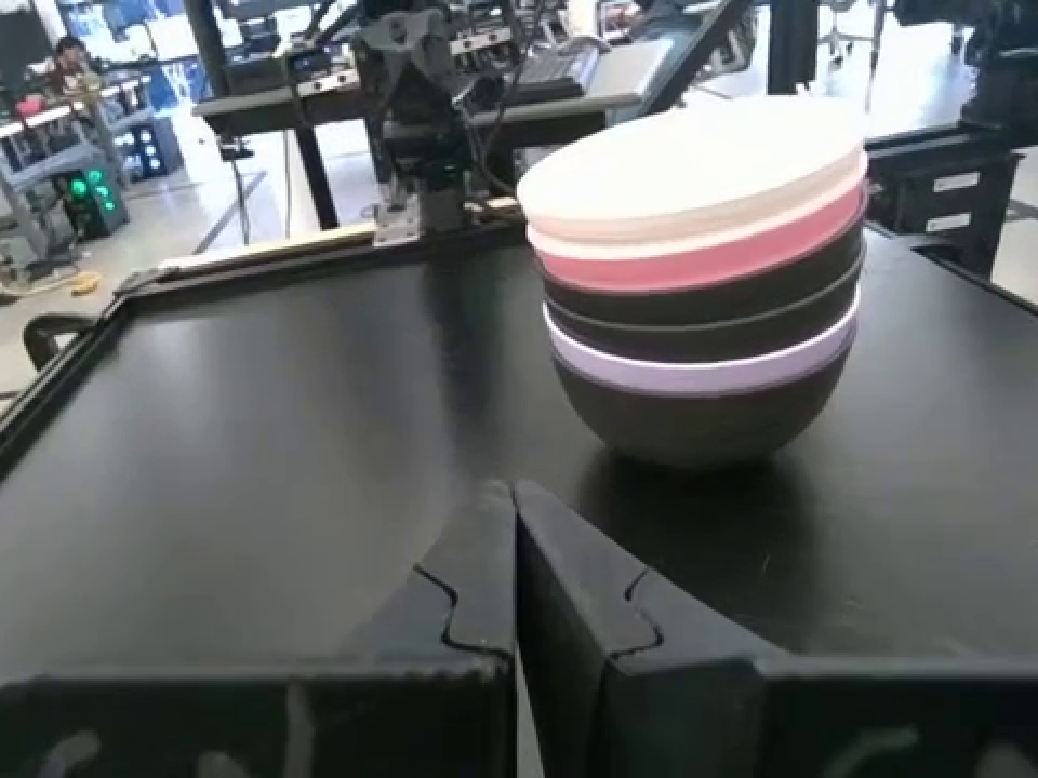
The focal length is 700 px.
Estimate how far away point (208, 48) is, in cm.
119.7
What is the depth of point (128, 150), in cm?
514.3
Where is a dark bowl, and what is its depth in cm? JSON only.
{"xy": [723, 342], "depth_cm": 29.0}
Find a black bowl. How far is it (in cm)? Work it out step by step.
Position in the image: (688, 433)
Edges: (581, 415), (825, 403)
Size in the image = √((825 - 581)² + (415 - 403)²) = 244 px
Actual size ≈ 11.2 cm
Distance = focal length × actual size / size in the image = 700 × 11.2 / 244 = 32.1 cm
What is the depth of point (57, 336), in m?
0.710
